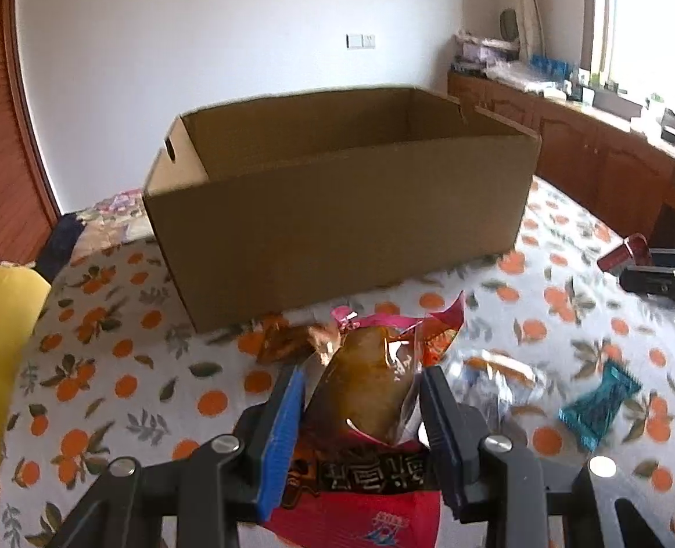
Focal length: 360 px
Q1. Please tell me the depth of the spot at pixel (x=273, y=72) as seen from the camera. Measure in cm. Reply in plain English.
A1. The estimated depth of the spot at pixel (x=273, y=72) from the camera is 169.4 cm.

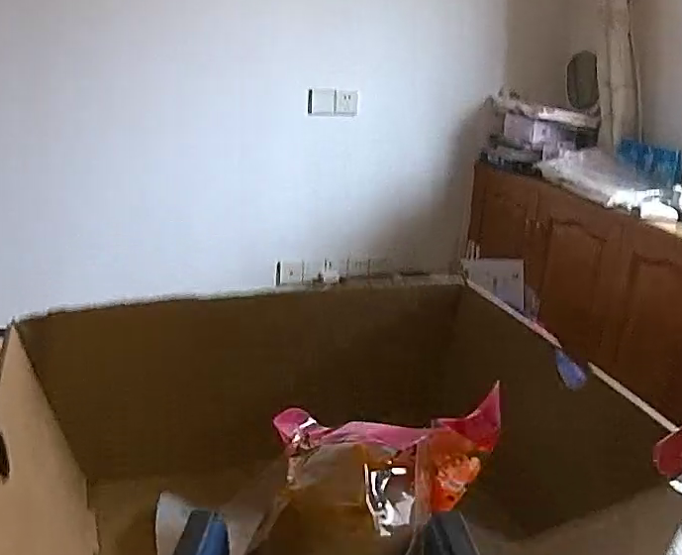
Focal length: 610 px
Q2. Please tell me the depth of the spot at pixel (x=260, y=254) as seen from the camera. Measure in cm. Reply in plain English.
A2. The estimated depth of the spot at pixel (x=260, y=254) from the camera is 207.2 cm.

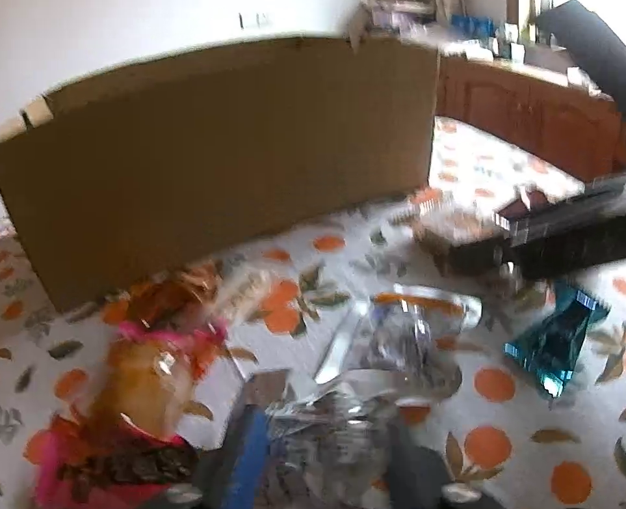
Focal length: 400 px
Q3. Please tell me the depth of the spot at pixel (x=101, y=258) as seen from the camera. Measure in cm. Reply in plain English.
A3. The estimated depth of the spot at pixel (x=101, y=258) from the camera is 21.9 cm.

